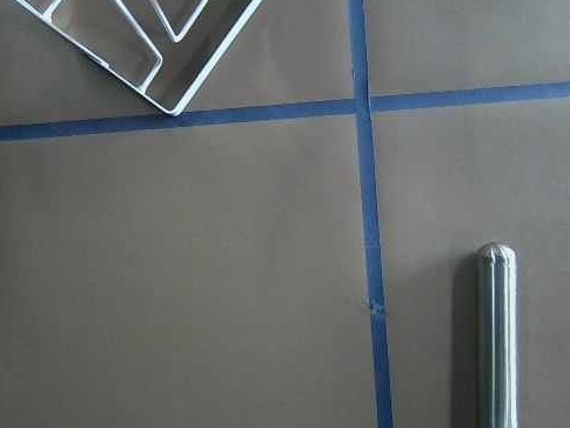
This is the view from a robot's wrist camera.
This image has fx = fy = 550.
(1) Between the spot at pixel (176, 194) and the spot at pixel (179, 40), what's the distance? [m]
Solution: The distance is about 0.099 metres.
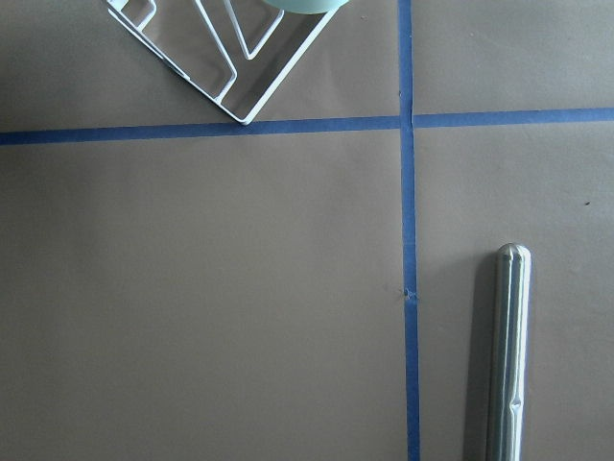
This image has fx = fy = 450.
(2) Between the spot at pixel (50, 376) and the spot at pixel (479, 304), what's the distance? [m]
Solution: The distance is about 0.341 metres.
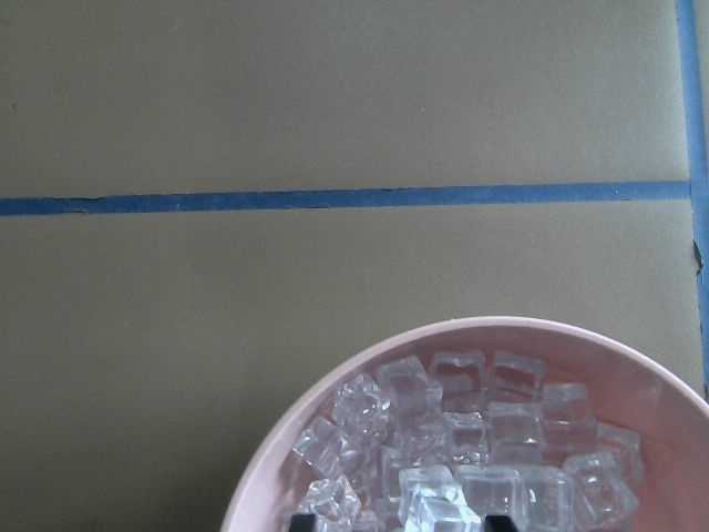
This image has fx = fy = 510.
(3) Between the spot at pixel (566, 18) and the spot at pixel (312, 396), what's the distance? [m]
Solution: The distance is about 0.257 metres.
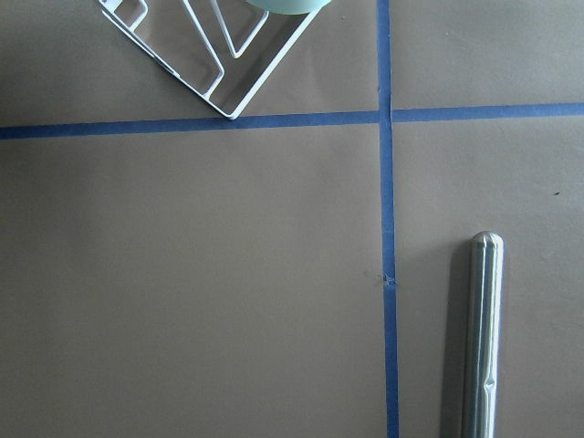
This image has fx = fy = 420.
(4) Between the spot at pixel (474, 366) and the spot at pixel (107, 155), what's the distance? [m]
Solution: The distance is about 0.337 metres.
